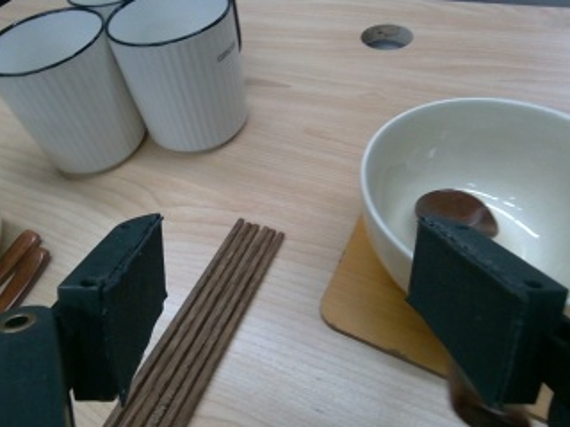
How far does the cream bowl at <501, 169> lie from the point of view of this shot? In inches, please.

9.0 in

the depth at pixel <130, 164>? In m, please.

0.304 m

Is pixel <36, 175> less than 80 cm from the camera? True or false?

true

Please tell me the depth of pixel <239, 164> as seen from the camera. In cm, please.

29.5 cm

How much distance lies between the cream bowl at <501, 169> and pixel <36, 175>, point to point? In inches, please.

13.3 in

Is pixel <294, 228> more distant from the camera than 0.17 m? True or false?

true

